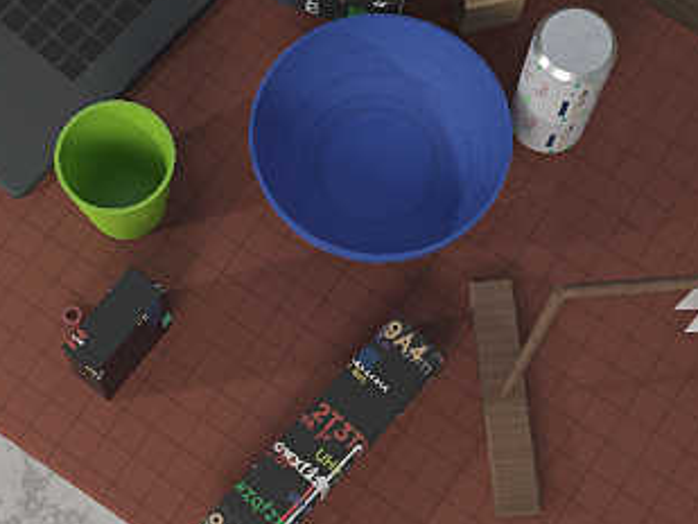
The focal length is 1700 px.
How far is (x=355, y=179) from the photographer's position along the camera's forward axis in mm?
1196

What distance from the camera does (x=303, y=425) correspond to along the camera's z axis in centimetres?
111.0

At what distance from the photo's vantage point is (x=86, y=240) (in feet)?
3.875

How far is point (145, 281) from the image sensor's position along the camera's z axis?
42.88 inches

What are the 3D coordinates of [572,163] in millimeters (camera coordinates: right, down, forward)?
(156, -69, 1209)

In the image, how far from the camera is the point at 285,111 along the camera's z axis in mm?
1184

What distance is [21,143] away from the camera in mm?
1188

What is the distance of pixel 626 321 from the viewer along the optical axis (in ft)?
3.860

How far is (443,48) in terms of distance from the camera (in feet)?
3.858

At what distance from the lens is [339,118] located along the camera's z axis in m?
1.207
